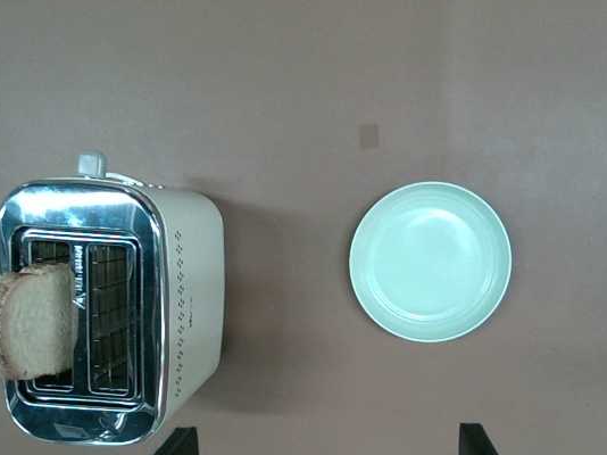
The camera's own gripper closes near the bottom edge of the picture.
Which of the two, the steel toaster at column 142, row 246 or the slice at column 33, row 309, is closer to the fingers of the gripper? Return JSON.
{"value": "steel toaster"}
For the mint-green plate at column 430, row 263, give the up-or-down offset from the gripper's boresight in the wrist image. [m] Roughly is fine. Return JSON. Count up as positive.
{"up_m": 0.03}
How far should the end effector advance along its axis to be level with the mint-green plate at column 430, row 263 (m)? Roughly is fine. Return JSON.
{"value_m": 0.40}
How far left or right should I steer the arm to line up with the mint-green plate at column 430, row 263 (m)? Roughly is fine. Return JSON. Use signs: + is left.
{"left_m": -0.10}
